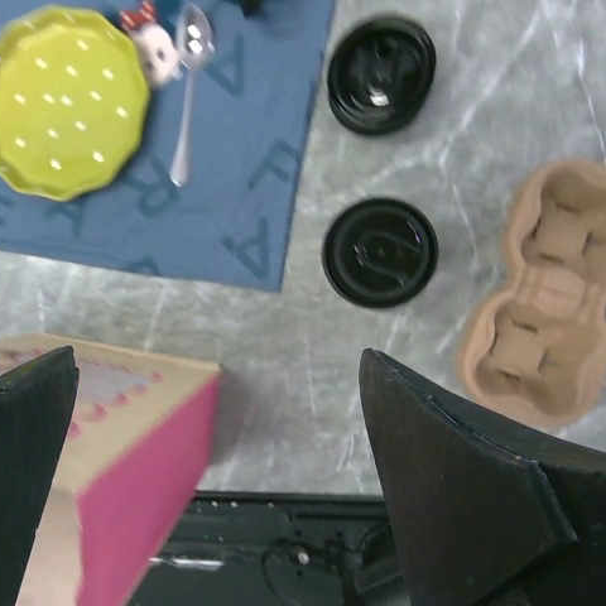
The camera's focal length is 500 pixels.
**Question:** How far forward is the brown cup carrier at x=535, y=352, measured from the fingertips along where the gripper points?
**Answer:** 163 mm

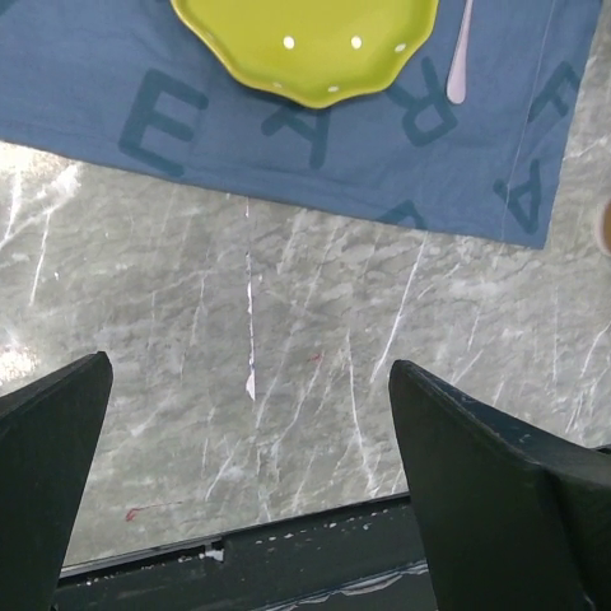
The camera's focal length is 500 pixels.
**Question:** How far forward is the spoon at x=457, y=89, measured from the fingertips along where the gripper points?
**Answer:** 282 mm

